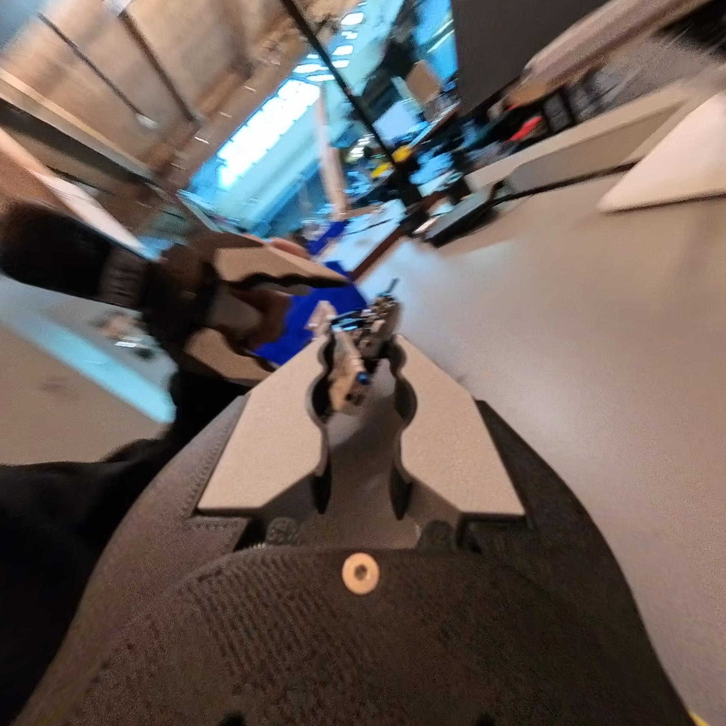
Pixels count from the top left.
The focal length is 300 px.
Is the spot at <85, 284> further away from the camera than the spot at <210, 623>?
(a) No
(b) Yes
Answer: b
depth of the spot at <612, 306>
(a) 316 millimeters
(b) 212 millimeters
Answer: b
Estimate the distance from the camera to the spot at <186, 101>.
(a) 9228 millimeters
(b) 4266 millimeters
Answer: b
Say which is more distant from the camera: the spot at <664, 90> or the spot at <20, 332>.
(a) the spot at <664, 90>
(b) the spot at <20, 332>
Answer: b
how far away is the spot at <43, 317> from the camera in this shot
(a) 3549 millimeters
(b) 1825 millimeters
Answer: a
The spot at <85, 284> to the spot at <612, 306>, how far?
(a) 347 millimeters
(b) 231 millimeters
Answer: a
